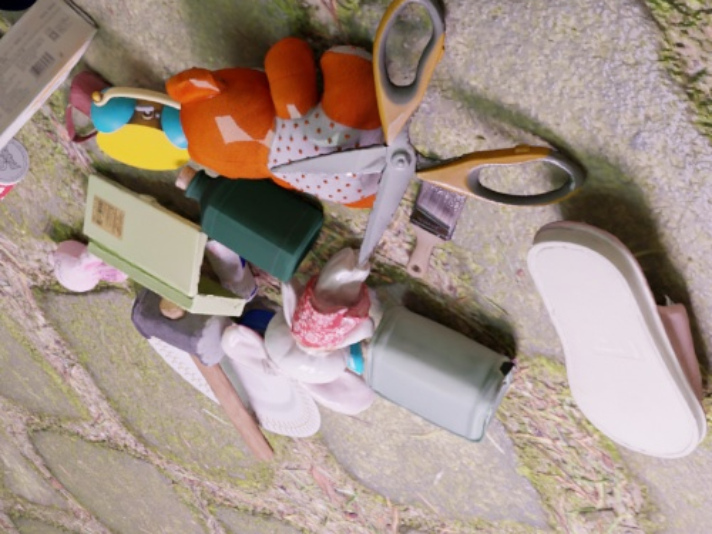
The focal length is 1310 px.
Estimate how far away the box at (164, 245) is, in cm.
127.3
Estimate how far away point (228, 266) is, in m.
1.254
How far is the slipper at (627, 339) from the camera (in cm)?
100.0
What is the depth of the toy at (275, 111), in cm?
101.6
